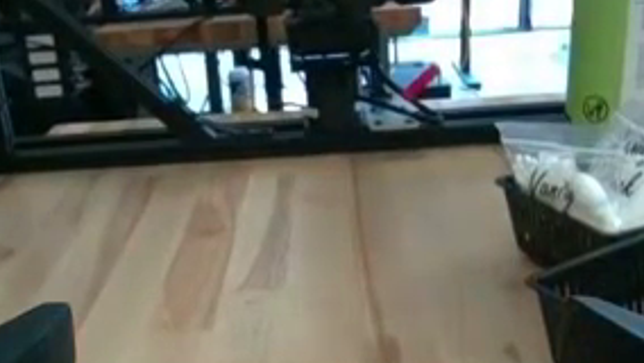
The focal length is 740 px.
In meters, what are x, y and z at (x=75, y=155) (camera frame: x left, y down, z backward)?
(0.265, -0.028, -0.774)

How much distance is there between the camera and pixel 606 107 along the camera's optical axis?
25.38 inches

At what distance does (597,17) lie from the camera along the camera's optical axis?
62.7 centimetres

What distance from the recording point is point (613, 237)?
1.435 ft

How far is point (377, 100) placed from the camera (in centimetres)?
79.8

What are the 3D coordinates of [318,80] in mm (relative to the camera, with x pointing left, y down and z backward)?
(6, -101, -753)

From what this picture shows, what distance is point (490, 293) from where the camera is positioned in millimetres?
480

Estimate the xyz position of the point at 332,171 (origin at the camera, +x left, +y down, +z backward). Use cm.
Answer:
(-0.8, -0.9, -72.3)

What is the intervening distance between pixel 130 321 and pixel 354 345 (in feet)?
0.490

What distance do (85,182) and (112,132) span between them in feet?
0.342

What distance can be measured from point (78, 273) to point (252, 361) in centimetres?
19.1

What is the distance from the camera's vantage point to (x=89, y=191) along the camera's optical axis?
709 mm

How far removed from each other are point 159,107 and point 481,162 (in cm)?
32.8

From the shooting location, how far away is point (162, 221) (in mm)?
628

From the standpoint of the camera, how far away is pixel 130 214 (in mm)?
644

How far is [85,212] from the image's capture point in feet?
2.152

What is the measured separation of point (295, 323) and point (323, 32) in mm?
349

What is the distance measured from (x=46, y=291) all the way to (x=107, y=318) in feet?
0.230
